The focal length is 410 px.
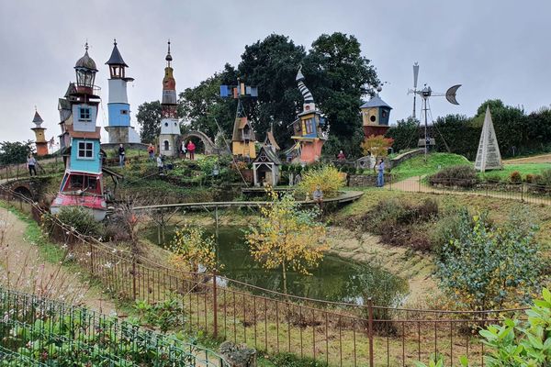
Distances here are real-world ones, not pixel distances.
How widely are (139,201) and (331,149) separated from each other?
21.5 metres

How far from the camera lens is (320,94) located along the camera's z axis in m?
41.9

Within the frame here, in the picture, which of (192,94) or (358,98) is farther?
(192,94)

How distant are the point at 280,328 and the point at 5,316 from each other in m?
5.09

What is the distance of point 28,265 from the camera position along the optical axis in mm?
10945

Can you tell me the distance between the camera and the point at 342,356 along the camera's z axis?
23.2ft

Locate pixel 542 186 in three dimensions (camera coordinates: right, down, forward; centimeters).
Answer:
(1141, 14, 1758)

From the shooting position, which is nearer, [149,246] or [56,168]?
[149,246]

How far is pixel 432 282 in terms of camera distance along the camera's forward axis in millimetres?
14000

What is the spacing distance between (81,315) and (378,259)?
14330 mm

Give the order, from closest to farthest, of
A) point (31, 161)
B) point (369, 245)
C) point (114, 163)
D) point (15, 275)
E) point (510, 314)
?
point (510, 314)
point (15, 275)
point (369, 245)
point (31, 161)
point (114, 163)

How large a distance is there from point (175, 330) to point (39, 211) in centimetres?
1132

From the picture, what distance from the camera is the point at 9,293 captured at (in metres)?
5.83

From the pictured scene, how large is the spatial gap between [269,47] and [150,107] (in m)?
27.0

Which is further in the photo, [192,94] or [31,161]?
[192,94]

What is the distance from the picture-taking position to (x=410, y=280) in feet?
49.2

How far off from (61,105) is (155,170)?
1782 centimetres

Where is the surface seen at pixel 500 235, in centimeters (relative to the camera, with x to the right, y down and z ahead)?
(490, 113, 897)

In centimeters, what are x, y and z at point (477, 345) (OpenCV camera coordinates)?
(378, 304, 771)

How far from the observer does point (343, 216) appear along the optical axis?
22.5m

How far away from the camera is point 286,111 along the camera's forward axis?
144 feet

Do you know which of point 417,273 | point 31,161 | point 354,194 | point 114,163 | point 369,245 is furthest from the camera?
point 114,163

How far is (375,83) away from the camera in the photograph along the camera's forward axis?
1865 inches
